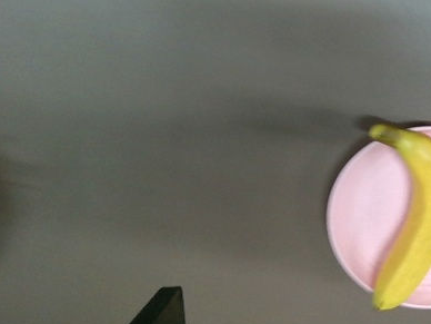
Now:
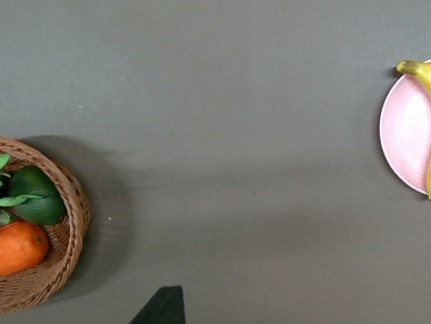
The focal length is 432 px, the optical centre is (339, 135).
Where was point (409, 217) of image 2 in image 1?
[348, 304]
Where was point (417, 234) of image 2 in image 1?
out of view
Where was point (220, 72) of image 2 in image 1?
[135, 65]
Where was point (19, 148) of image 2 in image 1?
out of view
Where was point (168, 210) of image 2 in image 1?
[53, 220]
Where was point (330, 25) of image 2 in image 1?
[297, 35]
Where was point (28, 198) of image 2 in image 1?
out of view
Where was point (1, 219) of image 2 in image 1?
out of view
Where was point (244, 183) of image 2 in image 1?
[150, 212]
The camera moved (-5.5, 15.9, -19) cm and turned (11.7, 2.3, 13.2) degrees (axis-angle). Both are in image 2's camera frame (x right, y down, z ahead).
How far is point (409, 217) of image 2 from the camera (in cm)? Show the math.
In image 1: (348, 304)
Lens distortion: small
With the camera's turn undone = (348, 304) rotated by (-11.7, -2.3, -13.2) degrees = (384, 409)
Shift in y = 409 − 217 = 192 px
Pixels from centre = 409 − 135 = 274 px
Depth = (focal length × move down − pixels from centre × move ahead) ÷ shift = (432 × 15.9 − 274 × (-19)) ÷ 192 = (6868.8 − (-5206)) ÷ 192 = 12074.8 ÷ 192 = 62.9 cm
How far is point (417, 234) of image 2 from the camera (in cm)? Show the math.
In image 1: out of view, so can't triangulate
Depth ≈ 62.9 cm
